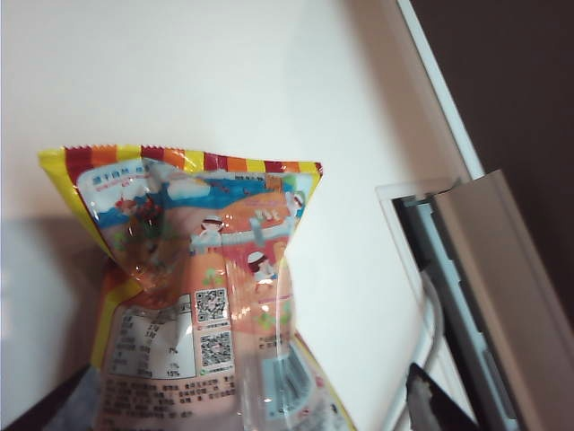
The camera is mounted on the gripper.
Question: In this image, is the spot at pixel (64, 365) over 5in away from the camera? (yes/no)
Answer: yes

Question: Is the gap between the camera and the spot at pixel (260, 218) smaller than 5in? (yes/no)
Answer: no

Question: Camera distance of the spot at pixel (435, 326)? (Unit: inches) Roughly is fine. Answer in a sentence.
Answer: The distance from the camera to the spot at pixel (435, 326) is 14in.

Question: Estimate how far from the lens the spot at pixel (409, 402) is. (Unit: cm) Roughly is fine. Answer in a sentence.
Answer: The z-distance from the camera to the spot at pixel (409, 402) is 9cm.

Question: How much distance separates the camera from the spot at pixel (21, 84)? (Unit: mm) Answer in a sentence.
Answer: From the lens, the spot at pixel (21, 84) is about 237mm away.

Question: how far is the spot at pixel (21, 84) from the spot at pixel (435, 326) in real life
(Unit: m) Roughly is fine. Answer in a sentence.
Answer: The actual distance between the spot at pixel (435, 326) and the spot at pixel (21, 84) is close to 0.35m.

